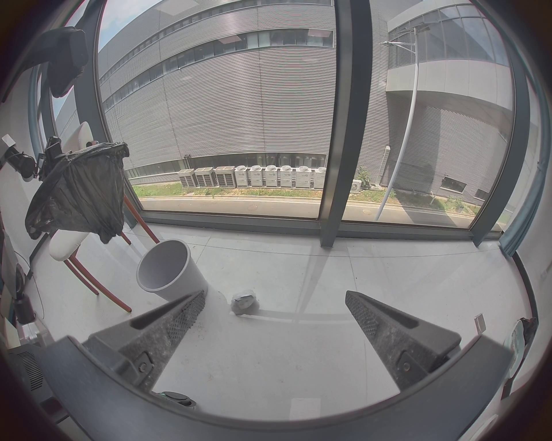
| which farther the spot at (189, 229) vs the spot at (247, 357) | the spot at (189, 229) |
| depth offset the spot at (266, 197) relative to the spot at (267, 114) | 11in |
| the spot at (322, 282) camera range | 24in |
